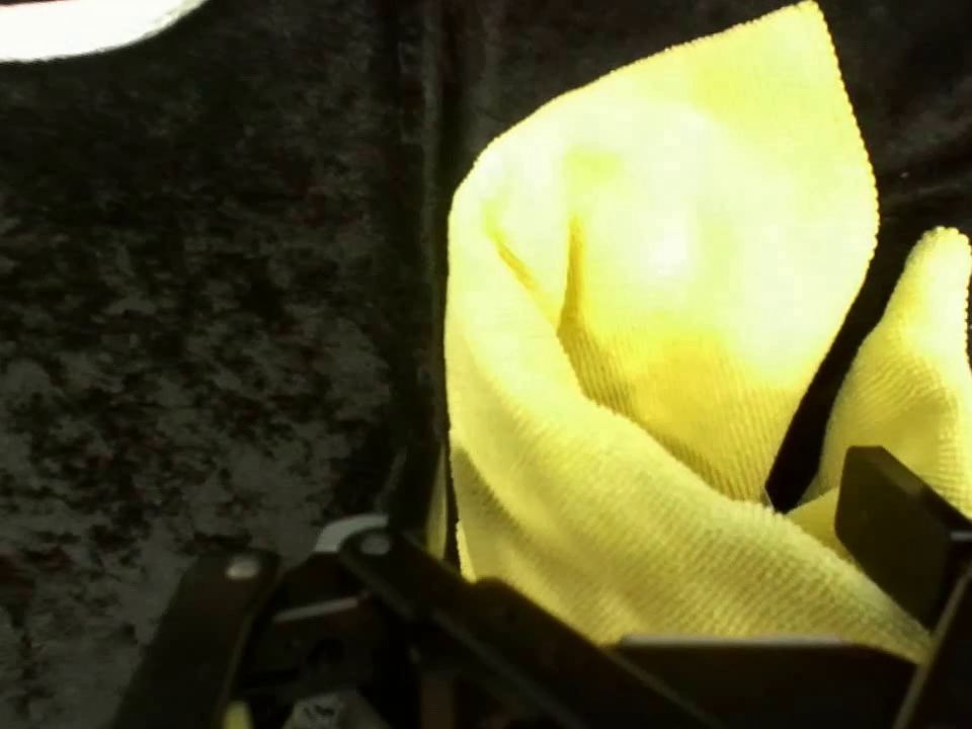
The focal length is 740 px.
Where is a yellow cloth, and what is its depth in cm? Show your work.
Position in the image: (664, 305)
Opposite edges: (449, 408), (965, 312)
Size in pixels = sqrt((965 - 449)^2 + (408 - 312)^2) = 525 px
Actual size: about 13.0 cm
Depth = focal length * actual size / size in pixels = 740 * 13.0 / 525 = 18.3 cm
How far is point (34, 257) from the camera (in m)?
0.223
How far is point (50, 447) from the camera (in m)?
0.235
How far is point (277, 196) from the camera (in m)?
0.212
